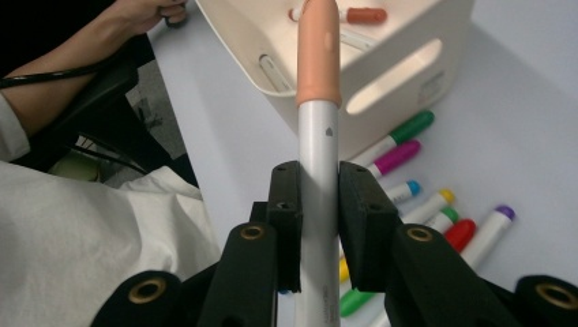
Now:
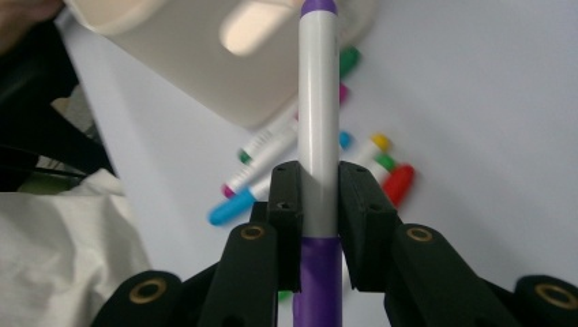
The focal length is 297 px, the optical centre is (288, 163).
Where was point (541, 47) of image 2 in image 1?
out of view
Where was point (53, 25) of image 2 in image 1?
[146, 35]
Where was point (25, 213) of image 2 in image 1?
[105, 201]
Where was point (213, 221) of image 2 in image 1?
hidden
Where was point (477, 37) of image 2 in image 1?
[541, 119]
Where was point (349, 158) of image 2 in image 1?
[417, 204]
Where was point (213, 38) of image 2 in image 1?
[341, 105]
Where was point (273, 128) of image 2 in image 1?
hidden
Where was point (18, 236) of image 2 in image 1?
[102, 222]
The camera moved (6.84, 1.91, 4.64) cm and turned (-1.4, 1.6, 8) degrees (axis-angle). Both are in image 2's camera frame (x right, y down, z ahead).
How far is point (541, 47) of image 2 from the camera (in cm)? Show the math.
Match in image 1: out of view, so can't triangulate
Depth ≈ 20.4 cm
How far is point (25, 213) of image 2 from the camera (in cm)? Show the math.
Match in image 1: (105, 201)
Lens distortion: small
Corrected for the turn = (105, 201) rotated by (1.4, -1.6, -8) degrees = (101, 220)
Shift in x = 101 - 25 = 76 px
Pixels from centre = 101 - 288 = -187 px
Depth = (focal length · move right - pixels from centre · move ahead) / shift = (297 · 6.84 - (-187) · 4.64) / 76 = (2031.48 - (-867.68)) / 76 = 2899.16 / 76 = 38.1 cm
